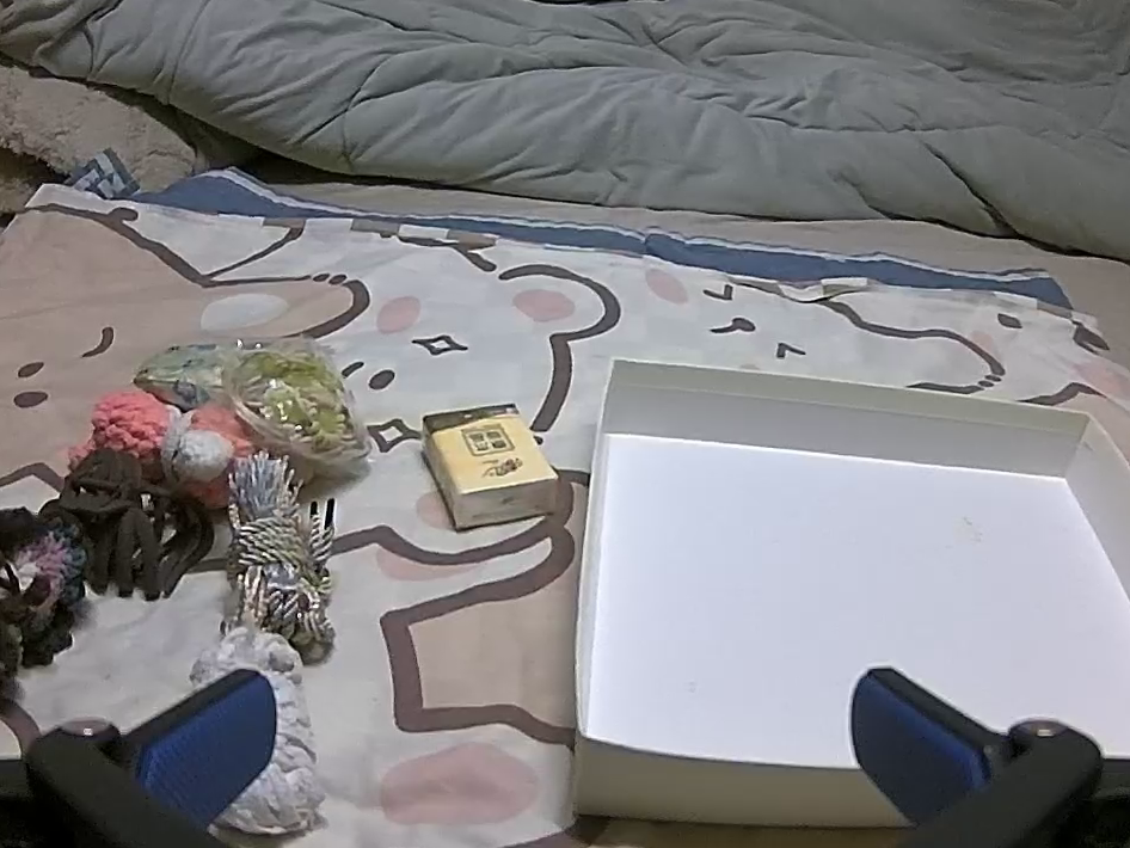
Which lies at the greater depth: the empty white shallow box @ <851, 572> or the rumpled grey duvet @ <669, 84>? Reply in plain English.
Answer:
The rumpled grey duvet, I'd say.
How wide should I open the fingers to get around the small yellow box @ <489, 464>? (Unit: centimeters) Reply in plain English.
Answer:
Around 6.0 centimeters across.
The small yellow box @ <489, 464> — depth? (Unit: centimeters) Reply in plain English.
Answer:
Roughly 45.7 centimeters from the viewpoint.
